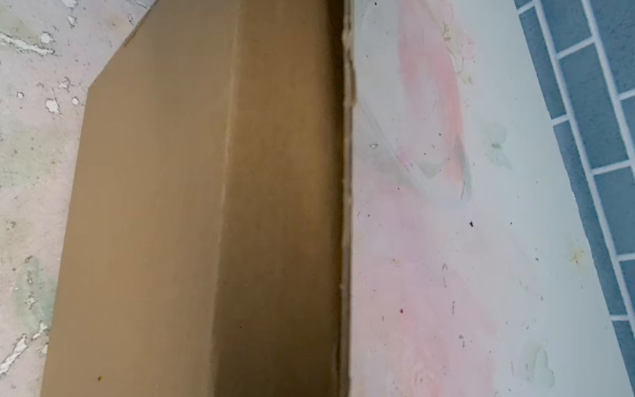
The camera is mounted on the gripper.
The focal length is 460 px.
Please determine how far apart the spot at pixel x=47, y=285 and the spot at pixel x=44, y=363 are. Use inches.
1.3 inches.
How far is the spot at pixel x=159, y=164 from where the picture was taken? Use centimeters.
13.6 centimeters.
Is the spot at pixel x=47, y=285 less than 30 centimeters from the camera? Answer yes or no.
Yes.
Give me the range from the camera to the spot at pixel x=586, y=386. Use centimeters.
49.6 centimeters.
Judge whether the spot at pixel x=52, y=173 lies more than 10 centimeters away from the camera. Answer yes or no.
Yes.
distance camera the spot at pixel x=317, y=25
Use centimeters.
13.1 centimeters.
